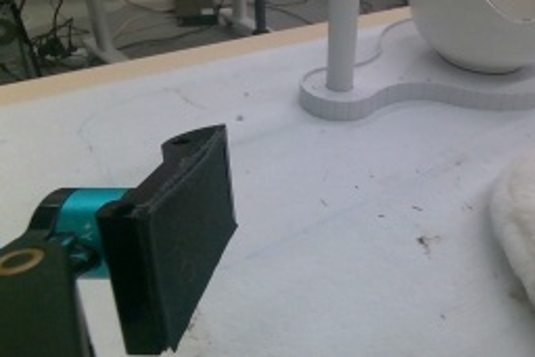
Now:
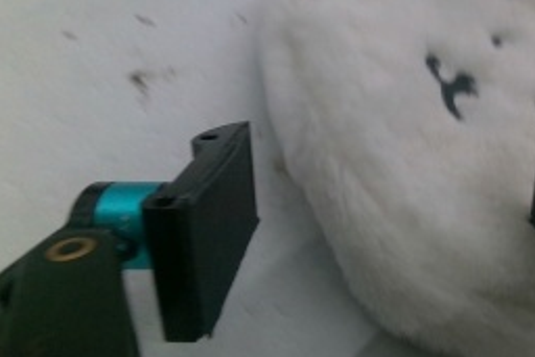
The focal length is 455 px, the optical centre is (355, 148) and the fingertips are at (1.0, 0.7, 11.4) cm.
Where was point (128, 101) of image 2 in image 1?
[420, 253]
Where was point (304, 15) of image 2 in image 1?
[523, 207]
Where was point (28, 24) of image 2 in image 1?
[360, 209]
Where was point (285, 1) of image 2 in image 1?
[507, 198]
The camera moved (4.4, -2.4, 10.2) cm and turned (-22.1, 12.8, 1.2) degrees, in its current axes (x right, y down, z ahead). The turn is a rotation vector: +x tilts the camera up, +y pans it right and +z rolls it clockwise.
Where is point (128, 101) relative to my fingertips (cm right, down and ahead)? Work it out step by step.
Match in image 1: (420, 253)
Lens distortion: small
With the camera's turn undone = (420, 253) rotated by (22.1, -12.8, -1.2) degrees = (317, 74)
Parallax in x = 317 - 128 = 189 px
Pixels from centre = 317 - 355 = -38 px
Depth = (focal length × move right - pixels from centre × move ahead) / parallax = (455 × 4.4 - (-38) × 10.2) / 189 = (2002 - (-387.6)) / 189 = 2389.6 / 189 = 12.6 cm
Right of the camera = (x - centre x) × depth / focal length = (128 - 355) × 12.6 / 455 = -6.3 cm
Down from the camera = (y - centre y) × depth / focal length = (101 - 148) × 12.6 / 455 = -1.3 cm
From the fingertips = (right, down, depth) - fingertips = (-6.3, -1.3, 12.6) - (1.0, 0.7, 11.4) = (-7.3, -2.0, 1.2) cm
Would the fingertips close on that exact spot? no
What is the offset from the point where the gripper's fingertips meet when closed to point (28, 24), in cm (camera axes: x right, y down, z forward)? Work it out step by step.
Match in image 1: (360, 209)
Lens distortion: small
With the camera's turn undone = (360, 209) rotated by (22.1, -12.8, -1.2) degrees = (254, 30)
Parallax in x = 254 - 28 = 226 px
Pixels from centre = 254 - 355 = -101 px
Depth = (focal length × move right - pixels from centre × move ahead) / parallax = (455 × 4.4 - (-101) × 10.2) / 226 = (2002 - (-1030.2)) / 226 = 3032.2 / 226 = 13.4 cm
Right of the camera ≈ -9.8 cm
Down from the camera ≈ -3.7 cm
From the fingertips = (right, down, depth) - fingertips = (-9.8, -3.7, 13.4) - (1.0, 0.7, 11.4) = (-10.8, -4.4, 2.0) cm
Would the fingertips close on that exact spot? no
